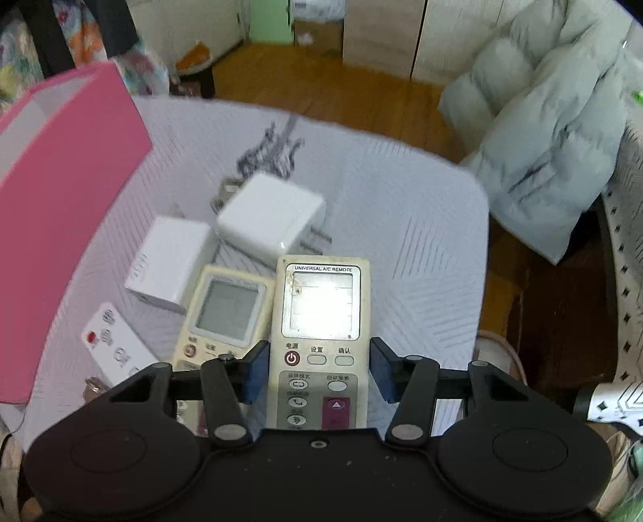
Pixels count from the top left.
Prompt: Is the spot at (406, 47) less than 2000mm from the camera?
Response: yes

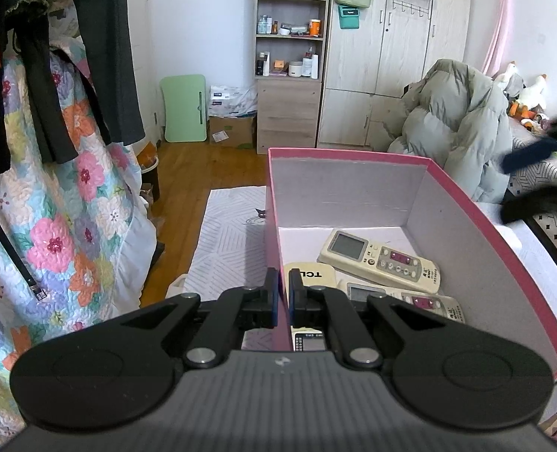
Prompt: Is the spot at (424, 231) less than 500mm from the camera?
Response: yes

